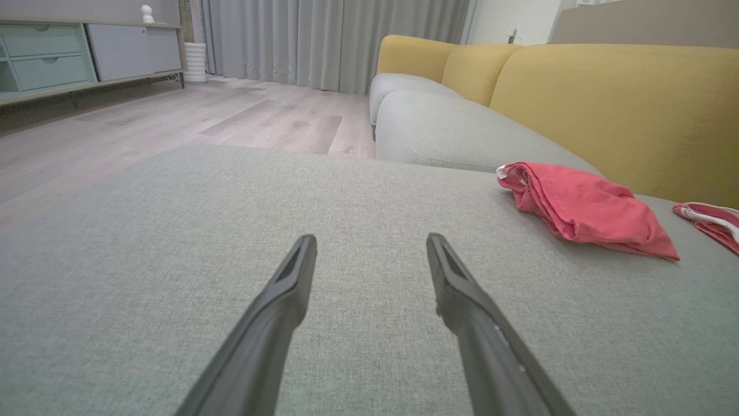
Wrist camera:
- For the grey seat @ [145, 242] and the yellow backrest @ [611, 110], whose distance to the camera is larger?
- The yellow backrest.
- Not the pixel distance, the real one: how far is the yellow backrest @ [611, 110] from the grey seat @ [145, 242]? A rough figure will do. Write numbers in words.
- One hundred eight centimetres.
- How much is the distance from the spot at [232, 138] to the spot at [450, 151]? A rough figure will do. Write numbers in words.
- One hundred twenty-eight centimetres.
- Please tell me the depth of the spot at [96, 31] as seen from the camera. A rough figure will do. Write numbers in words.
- One hundred fifty-one centimetres.
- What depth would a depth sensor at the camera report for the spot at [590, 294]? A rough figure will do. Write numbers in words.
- Twenty-three centimetres.
